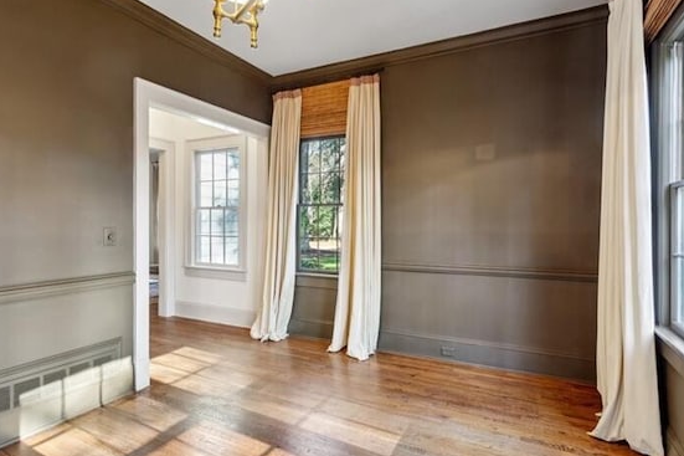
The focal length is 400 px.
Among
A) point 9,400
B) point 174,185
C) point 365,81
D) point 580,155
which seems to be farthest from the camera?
point 174,185

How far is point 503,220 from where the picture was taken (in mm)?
3597

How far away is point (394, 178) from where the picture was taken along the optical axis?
4.06 m

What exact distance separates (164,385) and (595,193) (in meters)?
3.81

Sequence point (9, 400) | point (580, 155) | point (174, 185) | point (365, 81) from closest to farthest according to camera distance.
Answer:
point (9, 400) < point (580, 155) < point (365, 81) < point (174, 185)

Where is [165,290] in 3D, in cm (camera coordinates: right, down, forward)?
(-250, 88, 555)

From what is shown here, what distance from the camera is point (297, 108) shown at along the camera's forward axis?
4.47m

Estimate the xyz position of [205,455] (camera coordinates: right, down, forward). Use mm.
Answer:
(-774, 1285, 2209)

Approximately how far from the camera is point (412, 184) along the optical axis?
3.97 metres

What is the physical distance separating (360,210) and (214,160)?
259 cm

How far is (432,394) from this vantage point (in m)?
3.08

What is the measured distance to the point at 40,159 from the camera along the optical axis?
247cm

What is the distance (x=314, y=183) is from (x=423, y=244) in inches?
58.4

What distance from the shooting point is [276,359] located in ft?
12.5

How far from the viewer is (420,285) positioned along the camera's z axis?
3.95 metres

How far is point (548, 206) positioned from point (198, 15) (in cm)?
333

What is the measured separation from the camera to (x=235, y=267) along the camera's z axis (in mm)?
5192

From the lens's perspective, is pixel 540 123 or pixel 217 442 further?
pixel 540 123

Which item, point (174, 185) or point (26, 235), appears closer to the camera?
point (26, 235)

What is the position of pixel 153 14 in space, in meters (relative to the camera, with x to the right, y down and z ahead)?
(-1.52, -1.72, 3.18)

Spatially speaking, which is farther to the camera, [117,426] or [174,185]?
[174,185]

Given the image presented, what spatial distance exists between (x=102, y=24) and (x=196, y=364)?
288cm

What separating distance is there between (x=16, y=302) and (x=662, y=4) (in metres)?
4.01
